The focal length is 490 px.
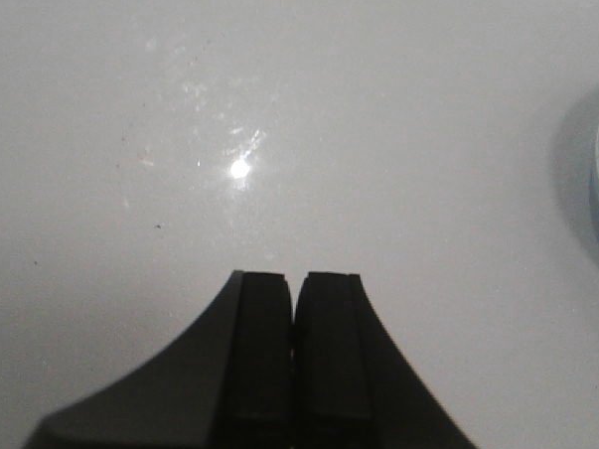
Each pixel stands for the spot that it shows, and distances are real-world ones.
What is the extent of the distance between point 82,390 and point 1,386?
4.4 cm

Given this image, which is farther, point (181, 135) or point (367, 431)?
point (181, 135)

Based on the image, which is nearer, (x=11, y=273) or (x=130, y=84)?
(x=11, y=273)

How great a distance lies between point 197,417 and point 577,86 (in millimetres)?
368

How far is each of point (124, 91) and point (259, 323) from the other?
0.975 feet

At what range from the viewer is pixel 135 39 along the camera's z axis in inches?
14.27

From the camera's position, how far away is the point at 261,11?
0.373 m

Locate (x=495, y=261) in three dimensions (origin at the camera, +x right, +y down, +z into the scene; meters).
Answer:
(0.116, 0.022, 0.292)

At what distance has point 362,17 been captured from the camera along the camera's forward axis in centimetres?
37.0

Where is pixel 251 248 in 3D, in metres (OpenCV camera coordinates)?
(-0.029, 0.015, 0.295)

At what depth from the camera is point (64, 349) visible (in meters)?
0.273

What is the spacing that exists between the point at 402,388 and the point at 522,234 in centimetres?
25.1

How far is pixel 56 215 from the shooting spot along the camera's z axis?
1.000 feet

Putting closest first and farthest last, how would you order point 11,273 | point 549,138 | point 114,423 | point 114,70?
point 114,423 < point 11,273 < point 549,138 < point 114,70

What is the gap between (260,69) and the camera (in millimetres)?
350

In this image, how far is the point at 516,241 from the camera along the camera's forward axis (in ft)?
0.972

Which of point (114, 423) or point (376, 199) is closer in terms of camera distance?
point (114, 423)

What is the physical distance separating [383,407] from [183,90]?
1.020 ft

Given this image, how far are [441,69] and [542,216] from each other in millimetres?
126

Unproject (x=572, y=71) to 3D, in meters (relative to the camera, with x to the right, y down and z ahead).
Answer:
(0.196, -0.110, 0.348)

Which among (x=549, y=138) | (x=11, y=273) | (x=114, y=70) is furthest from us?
(x=114, y=70)

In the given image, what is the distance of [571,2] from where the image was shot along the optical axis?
374 millimetres

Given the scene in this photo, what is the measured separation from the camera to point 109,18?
37.1 cm
